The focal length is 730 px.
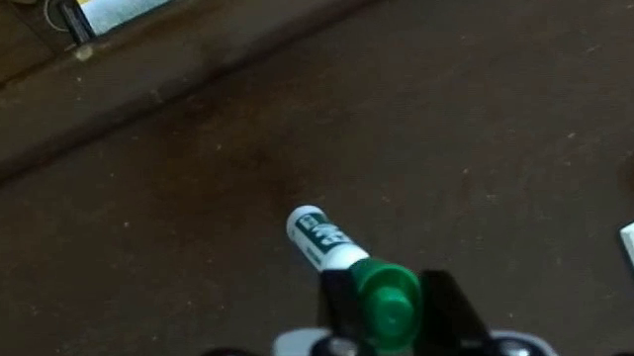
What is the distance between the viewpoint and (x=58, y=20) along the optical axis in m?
0.386

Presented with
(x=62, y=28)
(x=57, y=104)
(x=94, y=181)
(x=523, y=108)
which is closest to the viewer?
(x=57, y=104)

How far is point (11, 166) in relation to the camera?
11.37 inches

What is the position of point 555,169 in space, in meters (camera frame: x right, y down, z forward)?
(0.104, -0.003, 0.332)

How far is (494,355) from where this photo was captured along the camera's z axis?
0.127m

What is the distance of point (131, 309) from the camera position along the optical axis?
309 millimetres

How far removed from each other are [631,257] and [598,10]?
11.1 cm

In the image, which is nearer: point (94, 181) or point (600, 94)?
point (94, 181)

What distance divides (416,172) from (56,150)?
154mm

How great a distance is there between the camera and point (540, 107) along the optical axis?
12.91 inches

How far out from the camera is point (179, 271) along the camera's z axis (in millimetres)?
311

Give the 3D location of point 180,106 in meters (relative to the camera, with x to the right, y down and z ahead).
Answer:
(-0.057, -0.030, 0.303)

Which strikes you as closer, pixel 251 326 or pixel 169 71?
pixel 169 71

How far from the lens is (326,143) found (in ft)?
1.033

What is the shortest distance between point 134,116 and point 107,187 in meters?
0.032

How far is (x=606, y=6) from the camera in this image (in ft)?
1.072

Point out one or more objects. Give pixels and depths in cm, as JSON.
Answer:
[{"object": "cap", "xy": [390, 308], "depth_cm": 15.9}]

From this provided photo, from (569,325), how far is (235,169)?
0.170 metres
